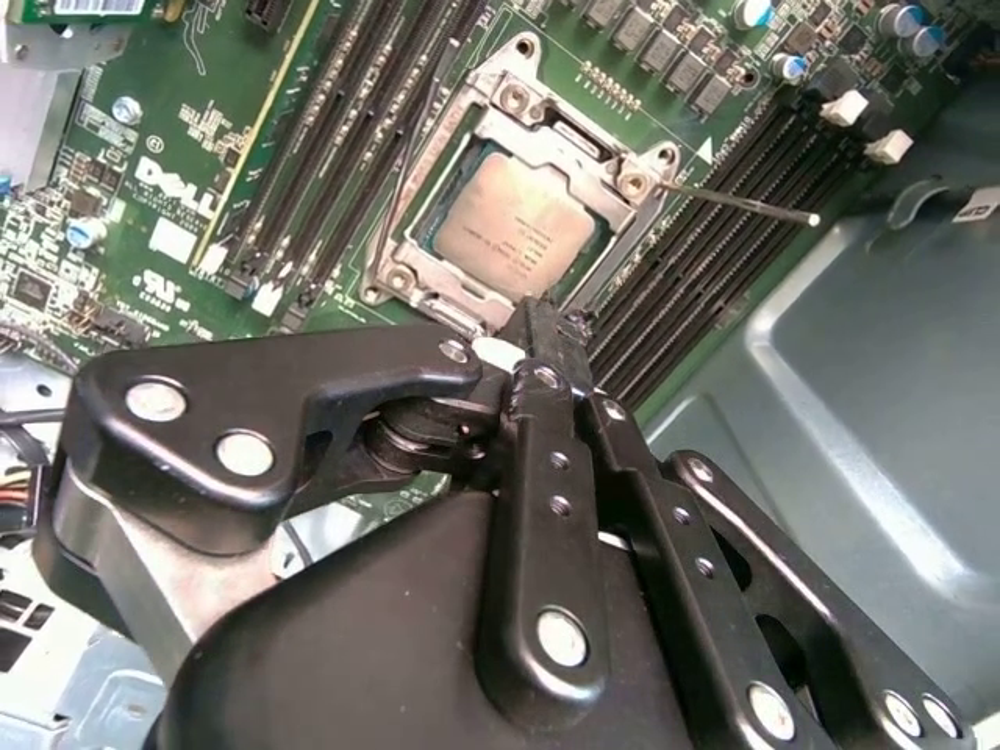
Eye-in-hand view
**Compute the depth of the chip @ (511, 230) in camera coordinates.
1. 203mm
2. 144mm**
1.

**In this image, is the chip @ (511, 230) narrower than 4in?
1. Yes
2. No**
1.

